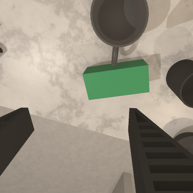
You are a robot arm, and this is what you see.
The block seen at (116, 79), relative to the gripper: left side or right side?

right

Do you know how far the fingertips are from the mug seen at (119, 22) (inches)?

9.6in

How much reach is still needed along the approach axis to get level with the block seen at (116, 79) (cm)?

18.4cm

